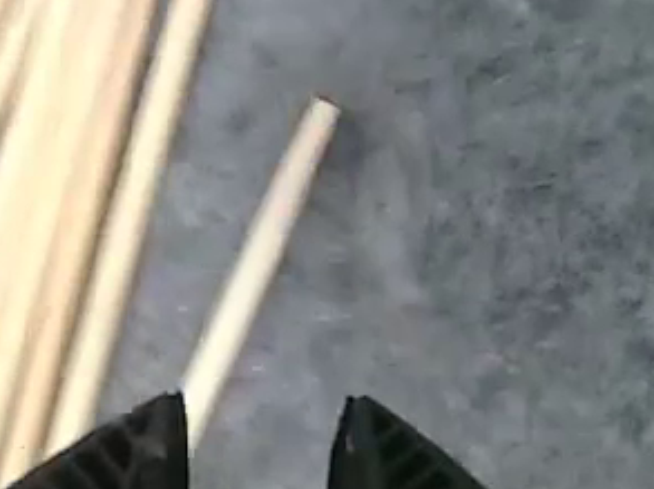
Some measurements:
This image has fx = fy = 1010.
Input: please estimate depth for the point at (414, 85)
(1) 9.1 cm (2) 57.4 cm (3) 31.1 cm (4) 16.8 cm
Output: (4) 16.8 cm
Input: please estimate depth for the single stick located at (262, 248)
(1) 17.0 cm (2) 26.1 cm
Output: (1) 17.0 cm
Input: please estimate depth for the point at (14, 166)
(1) 17.3 cm (2) 8.2 cm (3) 11.9 cm (4) 5.6 cm
Output: (1) 17.3 cm
Input: please estimate depth for the point at (623, 389)
(1) 10.7 cm (2) 25.6 cm (3) 16.6 cm (4) 6.9 cm
Output: (3) 16.6 cm
